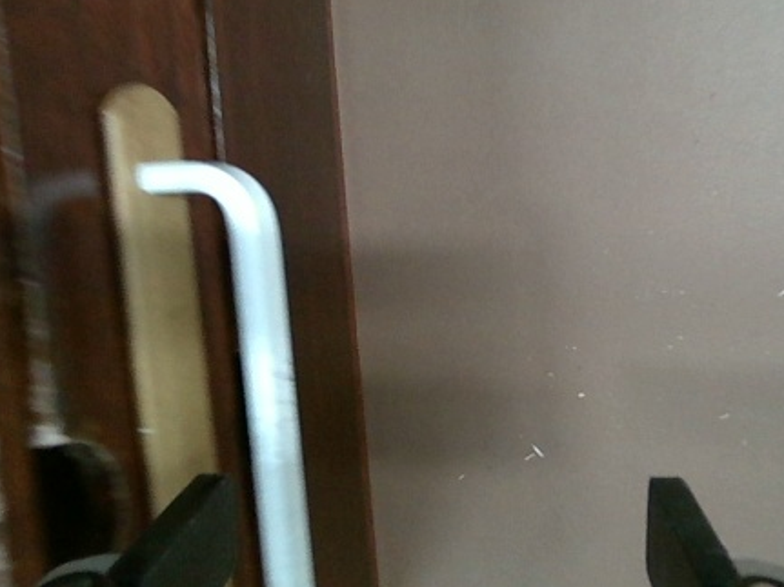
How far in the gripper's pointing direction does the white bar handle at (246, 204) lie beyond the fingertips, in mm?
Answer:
22
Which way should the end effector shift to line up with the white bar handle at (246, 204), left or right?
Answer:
left
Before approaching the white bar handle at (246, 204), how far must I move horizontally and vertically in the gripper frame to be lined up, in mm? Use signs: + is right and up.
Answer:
(-50, 72)
